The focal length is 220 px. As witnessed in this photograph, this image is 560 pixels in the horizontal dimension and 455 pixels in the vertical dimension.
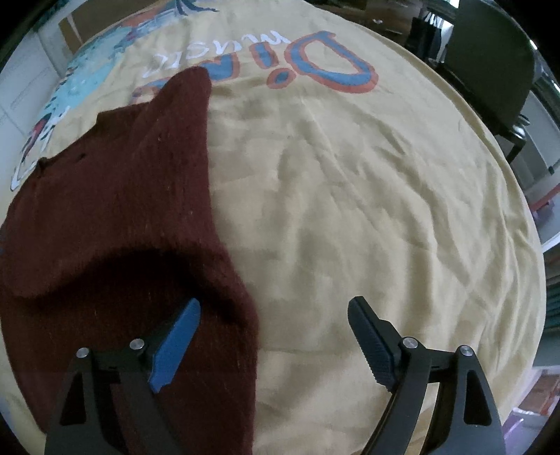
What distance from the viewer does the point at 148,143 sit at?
14.2 centimetres

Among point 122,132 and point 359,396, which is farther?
point 122,132

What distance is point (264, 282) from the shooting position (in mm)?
136

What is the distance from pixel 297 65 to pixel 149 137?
20.5cm

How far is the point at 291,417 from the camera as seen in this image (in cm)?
10.9

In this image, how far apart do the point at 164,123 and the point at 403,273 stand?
0.217m

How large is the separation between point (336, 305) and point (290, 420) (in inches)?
3.47

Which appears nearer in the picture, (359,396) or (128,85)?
(359,396)

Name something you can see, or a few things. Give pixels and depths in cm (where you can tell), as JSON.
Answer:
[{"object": "dark chair", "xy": [490, 63]}, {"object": "cloth", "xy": [350, 195], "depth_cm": 15.1}, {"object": "sweater", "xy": [116, 195]}]

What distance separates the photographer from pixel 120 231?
0.129m

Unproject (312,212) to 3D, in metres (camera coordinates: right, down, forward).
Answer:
(0.025, -0.019, 0.149)

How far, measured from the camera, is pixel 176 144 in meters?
0.139

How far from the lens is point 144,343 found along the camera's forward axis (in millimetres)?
68

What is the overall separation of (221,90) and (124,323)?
0.816 ft

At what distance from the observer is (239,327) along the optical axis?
12.3 cm

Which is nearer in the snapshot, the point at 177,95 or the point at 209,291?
the point at 209,291

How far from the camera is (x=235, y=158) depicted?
165 mm

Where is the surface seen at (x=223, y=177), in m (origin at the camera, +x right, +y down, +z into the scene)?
(-0.040, -0.048, 0.160)
